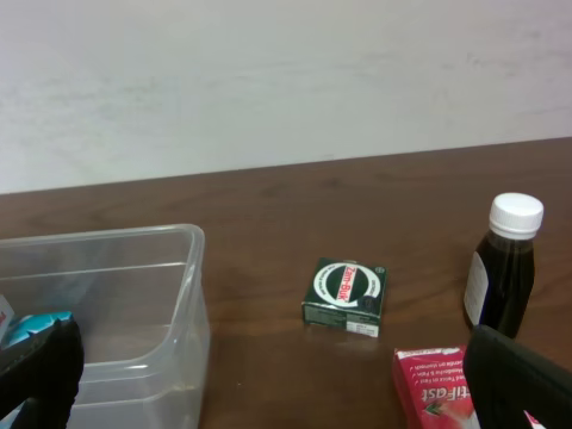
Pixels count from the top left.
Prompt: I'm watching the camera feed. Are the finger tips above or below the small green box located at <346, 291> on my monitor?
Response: Below

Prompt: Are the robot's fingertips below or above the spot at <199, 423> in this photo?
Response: Above

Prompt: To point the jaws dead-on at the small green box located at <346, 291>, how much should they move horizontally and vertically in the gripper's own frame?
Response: Right by 59 mm and down by 121 mm

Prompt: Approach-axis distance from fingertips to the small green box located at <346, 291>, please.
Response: Approx. 194 mm

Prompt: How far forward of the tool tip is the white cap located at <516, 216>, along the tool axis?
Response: Approx. 153 mm

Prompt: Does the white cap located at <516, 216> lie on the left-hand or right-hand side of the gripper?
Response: Right

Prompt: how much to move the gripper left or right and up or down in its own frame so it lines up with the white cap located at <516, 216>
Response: Right by 156 mm and down by 33 mm

